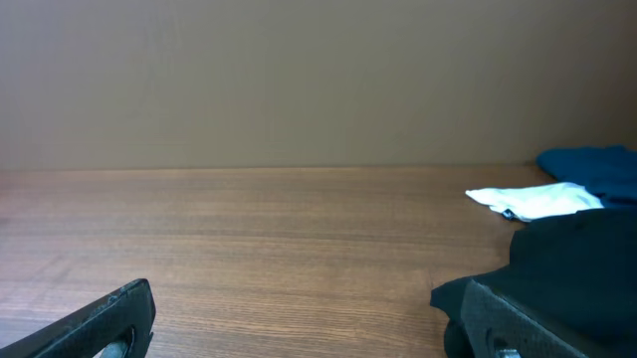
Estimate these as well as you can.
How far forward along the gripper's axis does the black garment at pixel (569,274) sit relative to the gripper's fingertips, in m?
0.154 meters
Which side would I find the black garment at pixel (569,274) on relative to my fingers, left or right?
right
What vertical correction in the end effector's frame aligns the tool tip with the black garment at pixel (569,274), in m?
down by 0.127 meters
